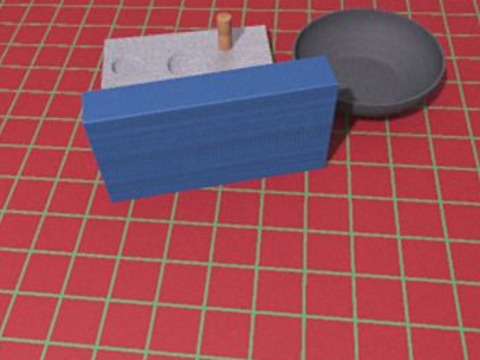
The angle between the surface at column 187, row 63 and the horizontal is 0°.
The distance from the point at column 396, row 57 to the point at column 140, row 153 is 9 inches.
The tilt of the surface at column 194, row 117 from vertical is 0°.
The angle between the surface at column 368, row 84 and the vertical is 90°.
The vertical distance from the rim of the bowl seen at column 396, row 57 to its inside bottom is 1 inch.
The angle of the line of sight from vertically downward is 38°.
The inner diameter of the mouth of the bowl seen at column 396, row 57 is 4 inches.
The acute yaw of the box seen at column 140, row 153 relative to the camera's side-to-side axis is 11°.
